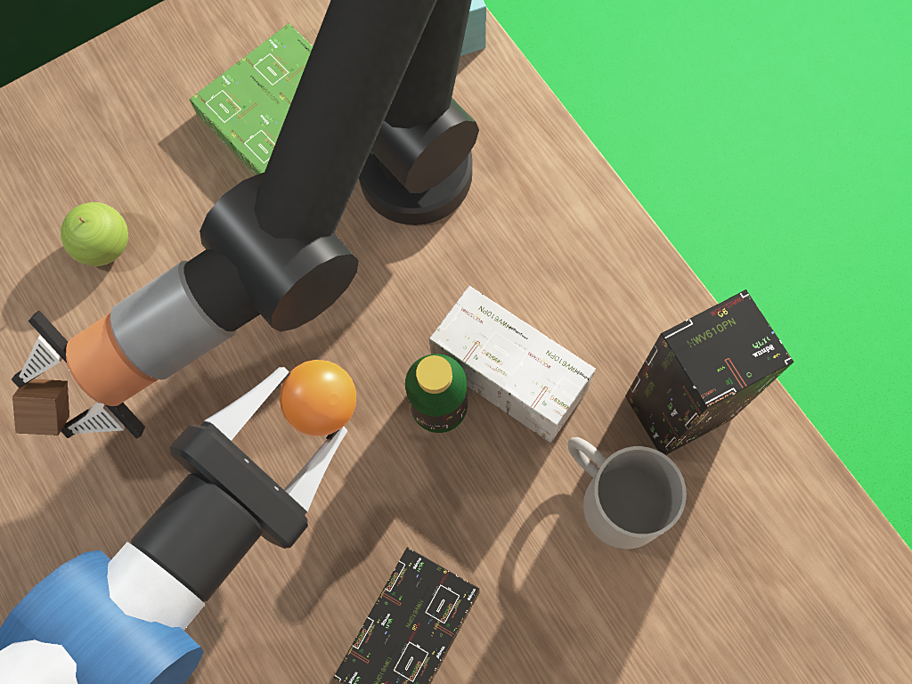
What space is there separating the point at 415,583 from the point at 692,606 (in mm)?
253

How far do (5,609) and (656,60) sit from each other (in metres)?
1.58

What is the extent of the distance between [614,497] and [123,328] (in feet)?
1.49

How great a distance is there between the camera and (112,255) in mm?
958

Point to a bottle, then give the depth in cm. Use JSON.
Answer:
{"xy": [436, 393], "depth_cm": 83.5}

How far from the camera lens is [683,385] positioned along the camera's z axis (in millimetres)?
759

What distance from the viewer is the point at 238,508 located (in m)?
0.74

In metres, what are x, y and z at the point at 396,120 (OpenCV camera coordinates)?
(-0.052, -0.193, 0.861)

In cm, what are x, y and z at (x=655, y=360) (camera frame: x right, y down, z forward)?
(16.1, 1.5, 79.6)

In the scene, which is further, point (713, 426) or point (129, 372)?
point (713, 426)

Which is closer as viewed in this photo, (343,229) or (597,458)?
(597,458)

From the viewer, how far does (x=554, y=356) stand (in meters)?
0.87

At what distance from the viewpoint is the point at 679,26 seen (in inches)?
78.96

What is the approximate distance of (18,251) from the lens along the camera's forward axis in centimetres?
99.4

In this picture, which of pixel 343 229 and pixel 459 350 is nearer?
pixel 459 350

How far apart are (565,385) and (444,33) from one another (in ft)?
1.02

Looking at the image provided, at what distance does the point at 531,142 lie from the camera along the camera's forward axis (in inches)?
40.12

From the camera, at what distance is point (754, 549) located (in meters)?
0.89
